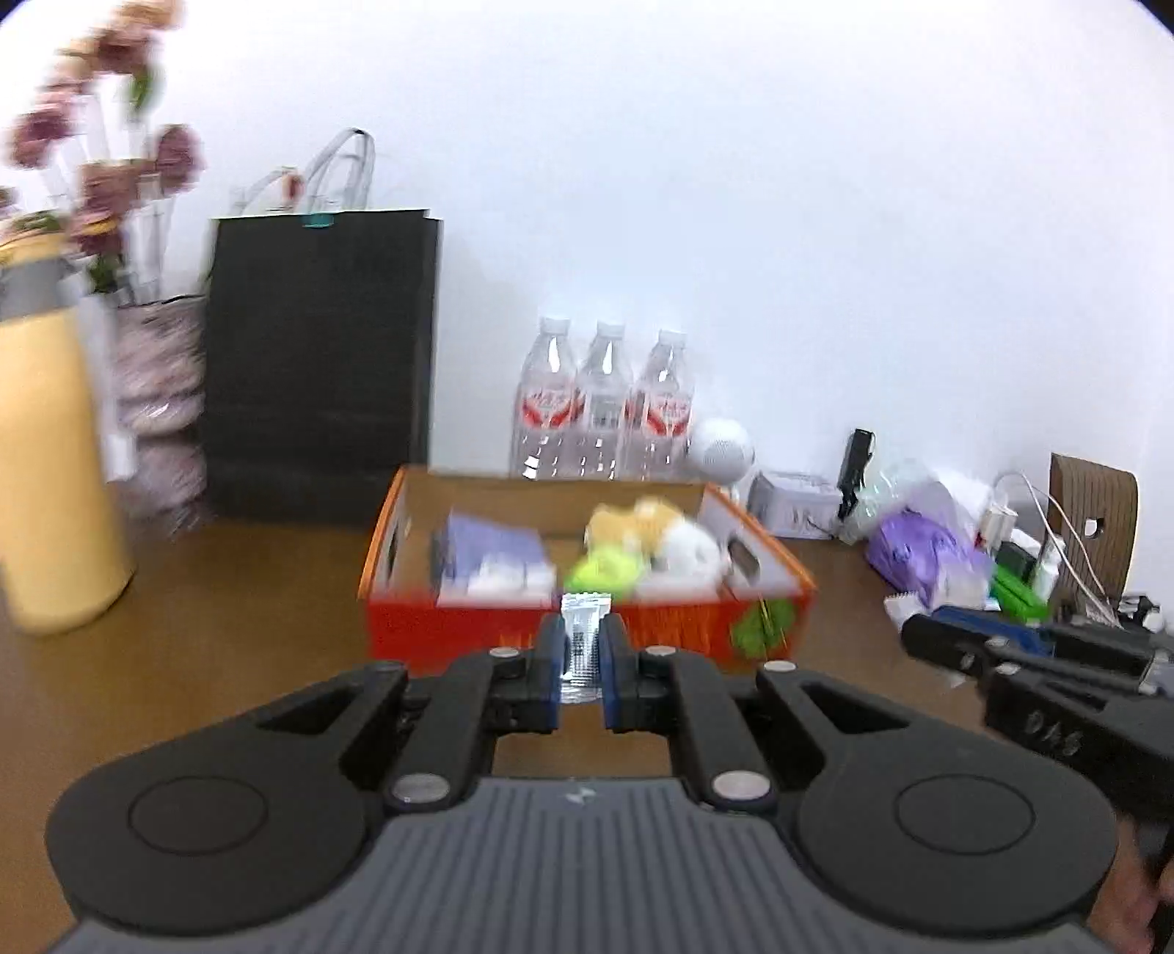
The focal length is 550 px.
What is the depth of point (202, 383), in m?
0.478
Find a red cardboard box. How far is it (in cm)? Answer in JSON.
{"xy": [469, 634], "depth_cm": 34.4}
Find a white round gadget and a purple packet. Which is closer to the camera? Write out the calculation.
White round gadget: pixel (722, 448), depth ≈ 62.6 cm
Purple packet: pixel (488, 550), depth ≈ 50.4 cm
Depths: 50.4 < 62.6
Closer to the camera: purple packet
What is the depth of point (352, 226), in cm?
45.7
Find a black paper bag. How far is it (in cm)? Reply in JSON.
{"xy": [319, 368], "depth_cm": 49.3}
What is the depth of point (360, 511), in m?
0.545
